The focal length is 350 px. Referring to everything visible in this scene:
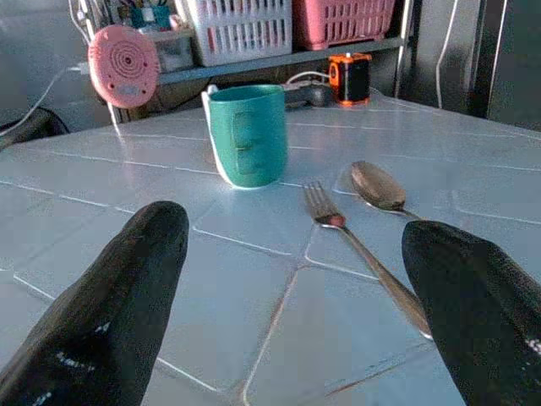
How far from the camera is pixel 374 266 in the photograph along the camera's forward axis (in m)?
0.231

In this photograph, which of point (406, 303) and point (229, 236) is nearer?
point (406, 303)

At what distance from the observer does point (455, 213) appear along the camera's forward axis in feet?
0.912

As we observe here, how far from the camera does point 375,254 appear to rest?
243 mm

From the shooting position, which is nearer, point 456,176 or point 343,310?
point 343,310

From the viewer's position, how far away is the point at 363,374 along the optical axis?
0.534 ft

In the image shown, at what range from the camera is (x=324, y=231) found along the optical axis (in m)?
0.275

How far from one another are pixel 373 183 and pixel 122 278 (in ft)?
0.880

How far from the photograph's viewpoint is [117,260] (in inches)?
2.73

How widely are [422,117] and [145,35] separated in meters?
0.557

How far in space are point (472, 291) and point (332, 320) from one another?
0.439 ft

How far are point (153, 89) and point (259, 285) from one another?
61.3cm

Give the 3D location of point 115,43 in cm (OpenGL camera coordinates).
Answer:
(-30.1, 30.1, -65.4)

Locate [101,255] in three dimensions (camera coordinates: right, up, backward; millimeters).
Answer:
(-36, -12, -71)

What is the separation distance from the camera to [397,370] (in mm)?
163

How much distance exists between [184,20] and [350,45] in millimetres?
404

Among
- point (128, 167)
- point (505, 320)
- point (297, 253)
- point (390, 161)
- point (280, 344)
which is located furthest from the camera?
point (128, 167)

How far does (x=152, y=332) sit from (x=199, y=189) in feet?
1.016

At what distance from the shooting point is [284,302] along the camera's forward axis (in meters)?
0.211

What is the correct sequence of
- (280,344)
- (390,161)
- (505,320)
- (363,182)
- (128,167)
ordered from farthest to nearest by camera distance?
(128,167) → (390,161) → (363,182) → (280,344) → (505,320)

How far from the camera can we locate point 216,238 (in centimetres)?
28.4

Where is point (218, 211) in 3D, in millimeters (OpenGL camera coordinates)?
(-51, -11, -324)

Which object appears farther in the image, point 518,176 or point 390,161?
point 390,161
